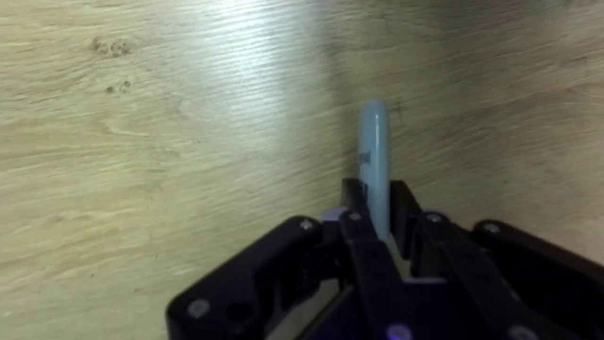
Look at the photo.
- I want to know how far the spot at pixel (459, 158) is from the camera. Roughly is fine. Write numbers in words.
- twenty-six centimetres
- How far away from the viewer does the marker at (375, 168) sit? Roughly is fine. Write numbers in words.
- seventeen centimetres
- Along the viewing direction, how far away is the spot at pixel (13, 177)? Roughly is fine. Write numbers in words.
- twenty-three centimetres
